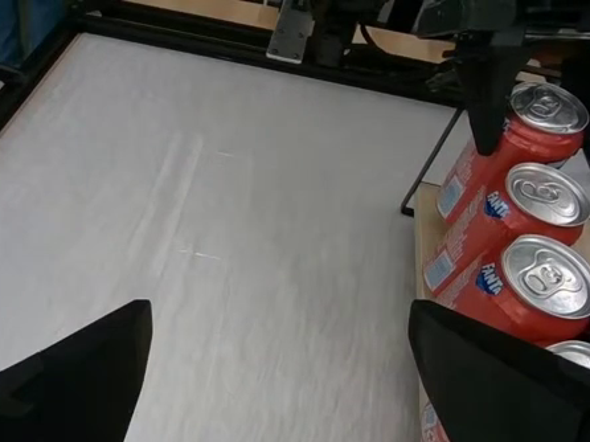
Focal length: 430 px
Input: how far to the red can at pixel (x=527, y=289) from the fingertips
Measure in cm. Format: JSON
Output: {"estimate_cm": 19}
